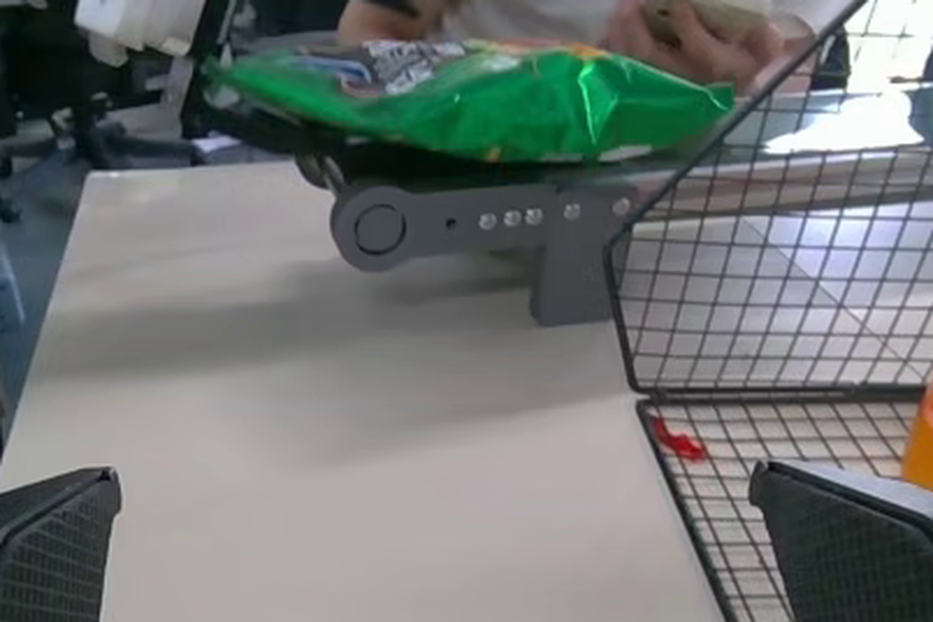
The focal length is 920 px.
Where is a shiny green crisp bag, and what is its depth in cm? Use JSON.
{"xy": [507, 103], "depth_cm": 35.4}
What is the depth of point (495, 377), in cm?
40.1
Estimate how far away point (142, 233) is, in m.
0.54
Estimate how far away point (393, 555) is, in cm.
31.0
